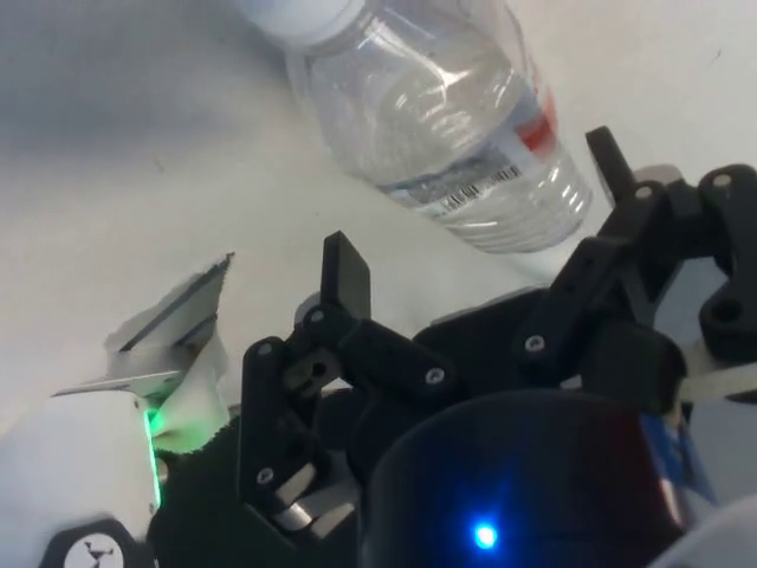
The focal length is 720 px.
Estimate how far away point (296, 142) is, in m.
0.29
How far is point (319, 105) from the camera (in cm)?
18.8
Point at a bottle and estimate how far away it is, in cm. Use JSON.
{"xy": [427, 95], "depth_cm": 18.4}
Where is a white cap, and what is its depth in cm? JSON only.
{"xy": [301, 24], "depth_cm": 15.2}
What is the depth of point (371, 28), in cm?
16.3
